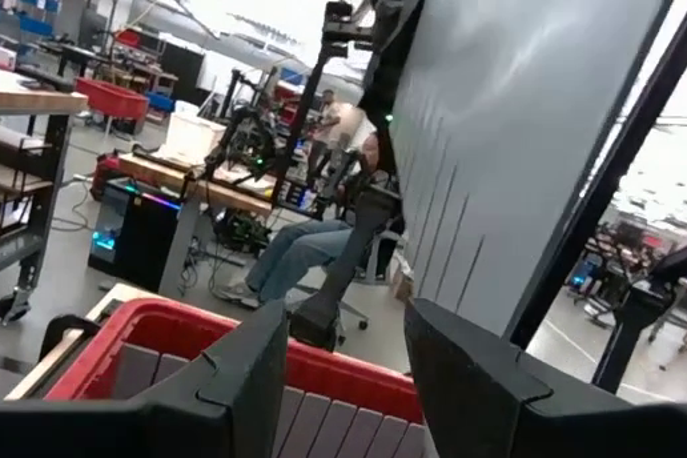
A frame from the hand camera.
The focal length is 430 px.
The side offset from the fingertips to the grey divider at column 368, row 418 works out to 55 mm to the right.
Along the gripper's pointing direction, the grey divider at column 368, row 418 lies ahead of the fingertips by 300 mm.
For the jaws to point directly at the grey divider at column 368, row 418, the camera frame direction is down.
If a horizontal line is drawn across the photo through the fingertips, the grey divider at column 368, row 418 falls below it.
